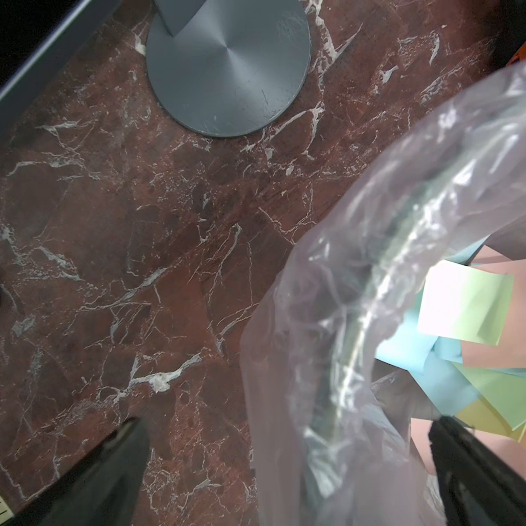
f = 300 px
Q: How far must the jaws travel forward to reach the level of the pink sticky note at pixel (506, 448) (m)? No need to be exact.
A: approximately 0.06 m
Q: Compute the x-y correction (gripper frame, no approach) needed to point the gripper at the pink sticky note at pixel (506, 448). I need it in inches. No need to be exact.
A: 6 in to the right, 4 in down
